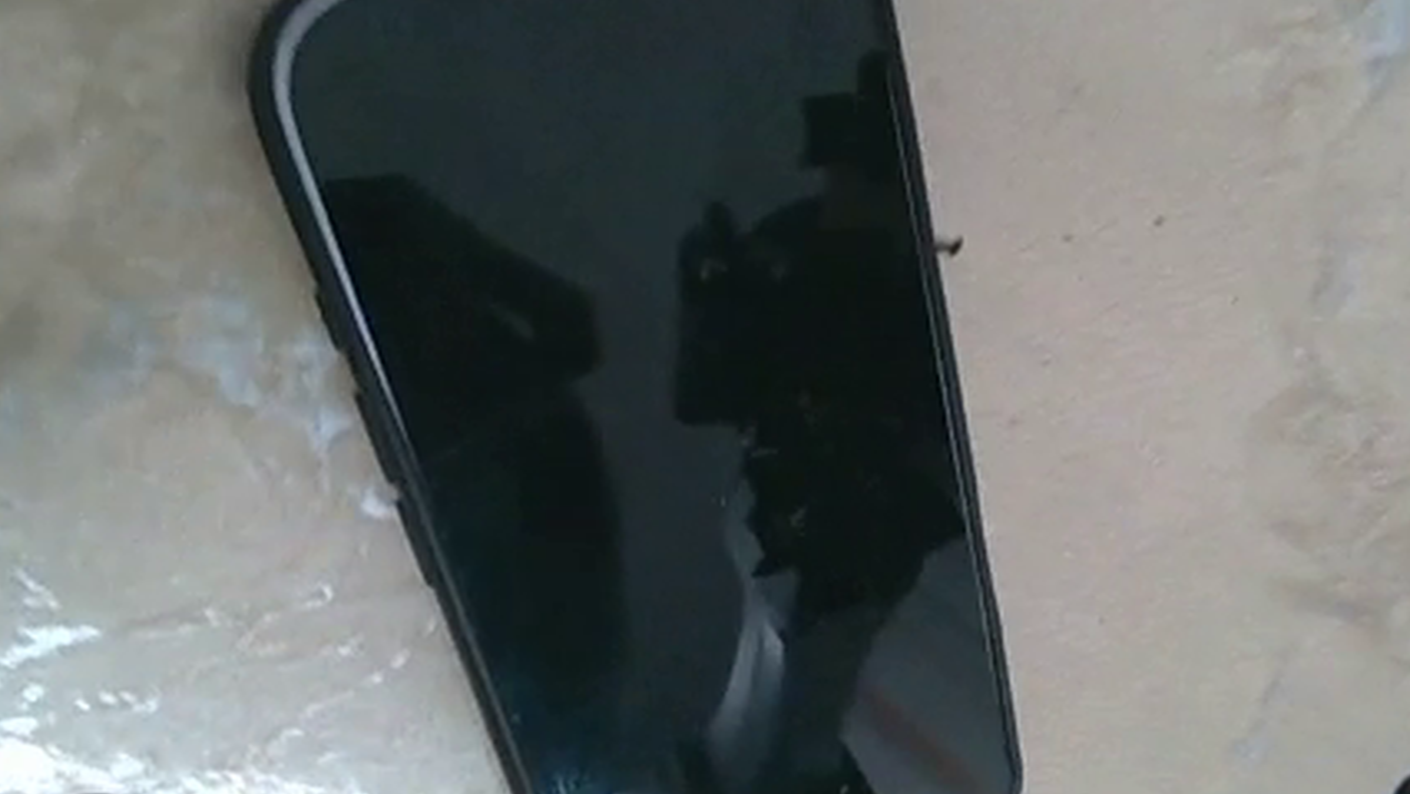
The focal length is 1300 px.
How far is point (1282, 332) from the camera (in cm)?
21.9
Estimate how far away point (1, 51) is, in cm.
12.6
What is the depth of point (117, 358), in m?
0.137
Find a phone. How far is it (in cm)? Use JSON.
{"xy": [594, 150], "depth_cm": 14.7}
